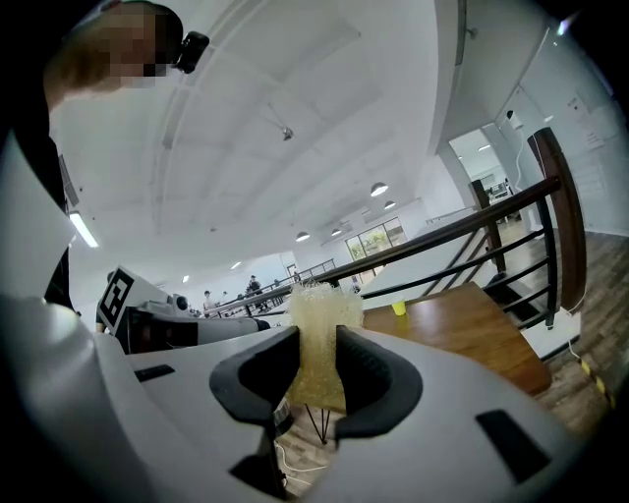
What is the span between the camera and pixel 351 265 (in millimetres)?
949

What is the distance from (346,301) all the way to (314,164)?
4247 mm

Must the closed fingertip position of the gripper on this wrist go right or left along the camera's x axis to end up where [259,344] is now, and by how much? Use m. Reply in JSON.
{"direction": "left", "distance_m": 0.025}

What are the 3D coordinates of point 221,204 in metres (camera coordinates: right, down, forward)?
(-2.601, -1.355, 3.530)

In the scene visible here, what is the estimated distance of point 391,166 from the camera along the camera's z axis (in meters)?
4.320

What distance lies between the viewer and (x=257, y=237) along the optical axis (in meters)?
5.315

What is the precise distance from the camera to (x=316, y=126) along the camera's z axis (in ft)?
8.305

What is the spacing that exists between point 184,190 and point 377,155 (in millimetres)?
5191

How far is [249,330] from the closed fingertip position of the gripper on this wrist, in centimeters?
5.6

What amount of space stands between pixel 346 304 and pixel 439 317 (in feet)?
1.965

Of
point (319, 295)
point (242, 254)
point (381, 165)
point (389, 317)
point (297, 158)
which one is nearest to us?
point (319, 295)

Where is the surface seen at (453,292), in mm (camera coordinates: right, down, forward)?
(649, 180, 550)

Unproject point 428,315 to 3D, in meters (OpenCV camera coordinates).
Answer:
(0.460, 0.255, 0.509)

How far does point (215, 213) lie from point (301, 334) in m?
4.788

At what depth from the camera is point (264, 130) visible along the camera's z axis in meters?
2.235

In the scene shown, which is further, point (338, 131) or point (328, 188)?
point (328, 188)

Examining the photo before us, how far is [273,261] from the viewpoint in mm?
5806

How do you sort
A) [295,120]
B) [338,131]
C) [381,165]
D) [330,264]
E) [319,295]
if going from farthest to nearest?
[330,264] → [381,165] → [338,131] → [295,120] → [319,295]

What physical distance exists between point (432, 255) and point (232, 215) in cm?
503.7

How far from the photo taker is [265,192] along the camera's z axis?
3.915 m

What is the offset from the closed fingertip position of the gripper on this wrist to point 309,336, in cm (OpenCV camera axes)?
(0.1, 1.0, 0.0)

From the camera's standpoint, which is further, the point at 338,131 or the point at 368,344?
the point at 338,131

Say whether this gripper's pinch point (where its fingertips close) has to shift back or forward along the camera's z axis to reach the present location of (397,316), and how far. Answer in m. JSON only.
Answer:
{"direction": "forward", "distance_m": 0.518}

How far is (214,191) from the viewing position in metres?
3.019

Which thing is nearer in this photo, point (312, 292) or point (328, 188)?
point (312, 292)

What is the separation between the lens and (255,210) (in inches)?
176.40

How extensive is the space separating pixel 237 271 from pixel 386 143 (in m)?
6.578
